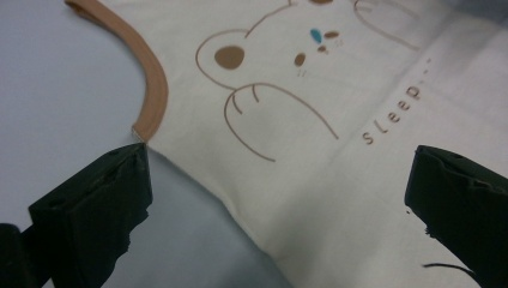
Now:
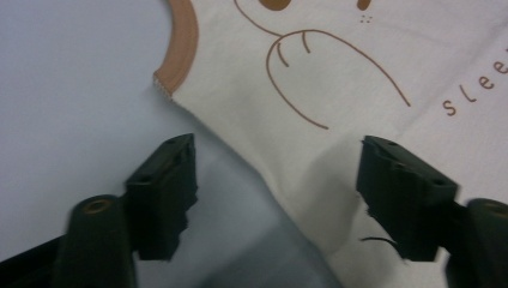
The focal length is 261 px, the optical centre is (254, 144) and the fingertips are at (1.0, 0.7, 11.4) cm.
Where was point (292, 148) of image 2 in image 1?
[247, 178]
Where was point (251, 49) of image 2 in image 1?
[211, 101]
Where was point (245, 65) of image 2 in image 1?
[206, 114]
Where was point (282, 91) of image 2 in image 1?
[237, 134]
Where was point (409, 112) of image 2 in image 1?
[337, 143]
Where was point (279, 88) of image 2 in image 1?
[235, 131]
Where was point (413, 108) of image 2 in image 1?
[341, 140]
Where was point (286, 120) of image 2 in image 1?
[242, 156]
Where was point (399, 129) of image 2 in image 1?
[331, 157]
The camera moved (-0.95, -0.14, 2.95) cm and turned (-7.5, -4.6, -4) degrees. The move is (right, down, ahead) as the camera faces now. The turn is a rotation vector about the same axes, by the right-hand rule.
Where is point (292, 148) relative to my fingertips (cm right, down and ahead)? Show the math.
Same point in image 1: (247, 178)
Lens distortion: small
Without the rotation = (247, 178) rotated by (7.5, 4.6, 4) degrees = (267, 144)
Parallax in x = 267 - 292 = -25 px
Pixels from centre = 267 - 254 = 13 px
Depth = (focal length × move right - pixels from centre × move ahead) / parallax = (261 × (-0.95) - 13 × 2.95) / (-25) = (-247.95 - 38.35) / (-25) = -286.3 / (-25) = 11.5 cm
Right of the camera = (x - centre x) × depth / focal length = (292 - 254) × 11.5 / 261 = 1.7 cm
Down from the camera = (y - centre y) × depth / focal length = (148 - 144) × 11.5 / 261 = 0.2 cm
From the fingertips = (right, down, depth) - fingertips = (1.7, 0.2, 11.5) - (1.0, 0.7, 11.4) = (0.7, -0.5, 0.1) cm
Between the fingers? yes
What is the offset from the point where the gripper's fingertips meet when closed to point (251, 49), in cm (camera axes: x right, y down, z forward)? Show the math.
Same point in image 1: (211, 101)
Lens distortion: small
Without the rotation = (211, 101) rotated by (7.5, 4.6, 4) degrees = (236, 63)
Parallax in x = 236 - 251 = -15 px
Pixels from centre = 236 - 254 = -18 px
Depth = (focal length × move right - pixels from centre × move ahead) / parallax = (261 × (-0.95) - (-18) × 2.95) / (-15) = (-247.95 - (-53.1)) / (-15) = -194.85 / (-15) = 13.0 cm
Right of the camera = (x - centre x) × depth / focal length = (251 - 254) × 13.0 / 261 = -0.1 cm
Down from the camera = (y - centre y) × depth / focal length = (49 - 144) × 13.0 / 261 = -4.7 cm
From the fingertips = (right, down, depth) - fingertips = (-0.1, -4.7, 13.0) - (1.0, 0.7, 11.4) = (-1.1, -5.4, 1.6) cm
Between the fingers? no
